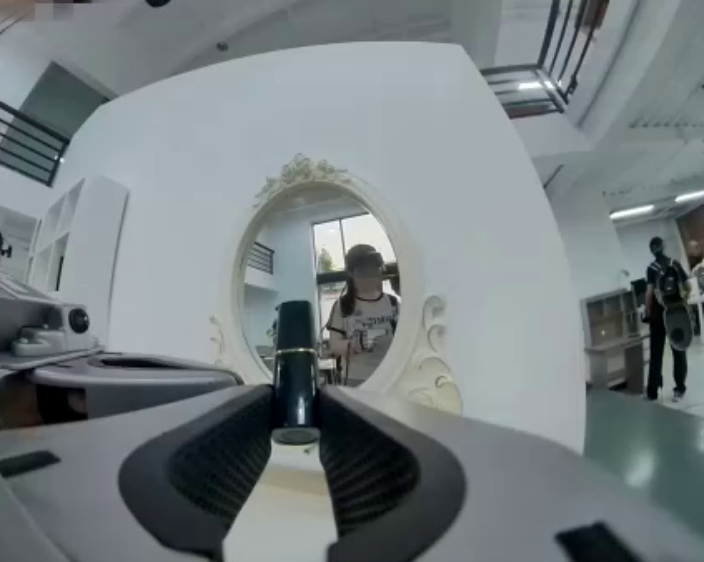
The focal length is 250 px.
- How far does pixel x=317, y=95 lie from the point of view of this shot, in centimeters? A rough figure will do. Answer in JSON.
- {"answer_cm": 74}
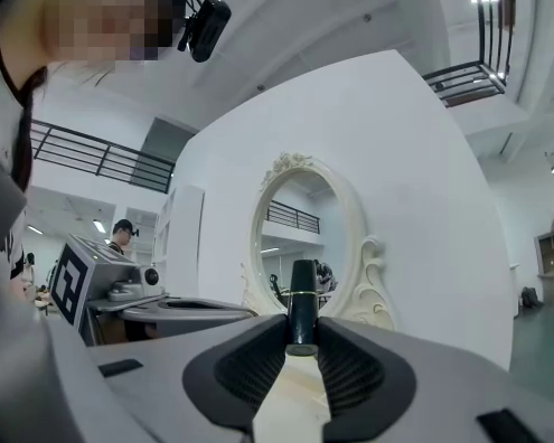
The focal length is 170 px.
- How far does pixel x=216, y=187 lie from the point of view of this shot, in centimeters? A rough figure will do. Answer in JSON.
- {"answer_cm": 128}
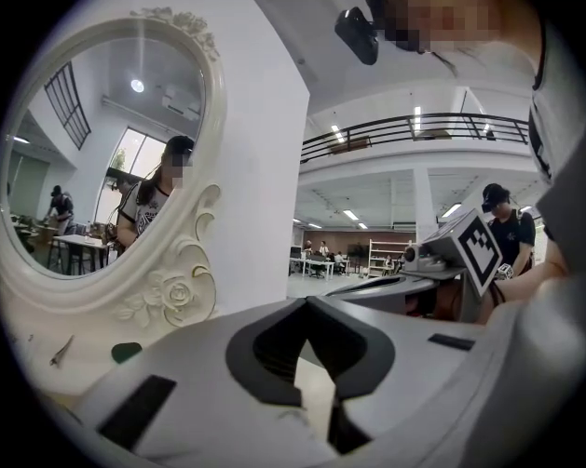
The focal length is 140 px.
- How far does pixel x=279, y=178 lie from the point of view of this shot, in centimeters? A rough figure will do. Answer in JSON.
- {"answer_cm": 49}
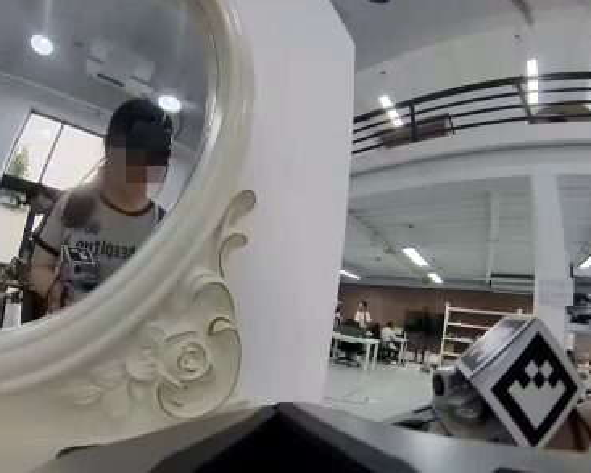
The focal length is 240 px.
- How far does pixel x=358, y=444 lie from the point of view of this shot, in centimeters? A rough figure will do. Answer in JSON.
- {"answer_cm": 6}
